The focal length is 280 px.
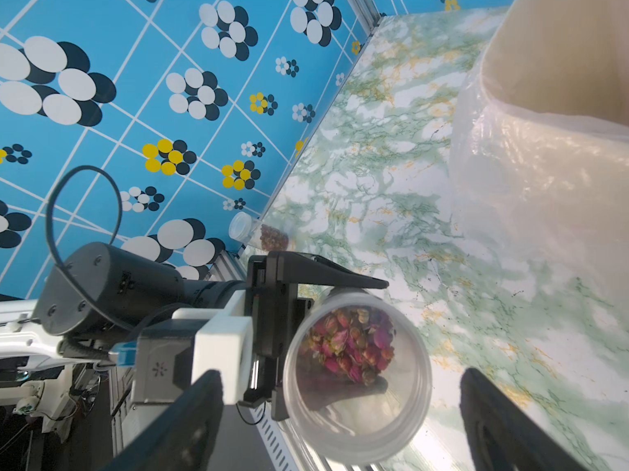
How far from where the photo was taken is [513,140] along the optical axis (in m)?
0.143

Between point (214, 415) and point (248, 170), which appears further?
point (248, 170)

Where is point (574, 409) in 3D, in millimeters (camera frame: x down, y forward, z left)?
(168, 268, -268)

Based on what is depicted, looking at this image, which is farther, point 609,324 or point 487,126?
point 609,324

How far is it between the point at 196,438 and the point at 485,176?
0.632 feet

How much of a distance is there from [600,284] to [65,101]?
2.391 feet

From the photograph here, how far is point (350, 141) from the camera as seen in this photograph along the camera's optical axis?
59.8 centimetres

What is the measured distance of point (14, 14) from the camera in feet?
1.425

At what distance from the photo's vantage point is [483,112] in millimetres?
155

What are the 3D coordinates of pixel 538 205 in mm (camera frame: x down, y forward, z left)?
(-16, 145, -126)

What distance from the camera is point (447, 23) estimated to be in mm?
537

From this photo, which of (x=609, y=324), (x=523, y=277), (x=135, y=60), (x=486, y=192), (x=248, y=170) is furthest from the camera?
(x=248, y=170)

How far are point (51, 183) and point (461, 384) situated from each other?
2.325 ft

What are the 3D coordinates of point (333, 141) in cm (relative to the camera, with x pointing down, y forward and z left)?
(-20.5, 63.1, -4.8)

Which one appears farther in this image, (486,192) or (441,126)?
(441,126)

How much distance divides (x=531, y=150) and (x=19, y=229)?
2.534ft

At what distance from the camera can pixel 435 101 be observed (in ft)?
1.620

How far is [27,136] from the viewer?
1.625ft

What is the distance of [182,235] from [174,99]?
0.966ft

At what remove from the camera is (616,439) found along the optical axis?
24.5cm

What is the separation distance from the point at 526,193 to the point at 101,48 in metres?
0.660

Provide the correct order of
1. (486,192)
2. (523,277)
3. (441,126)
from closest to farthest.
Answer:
(486,192)
(523,277)
(441,126)

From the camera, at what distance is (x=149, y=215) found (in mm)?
651
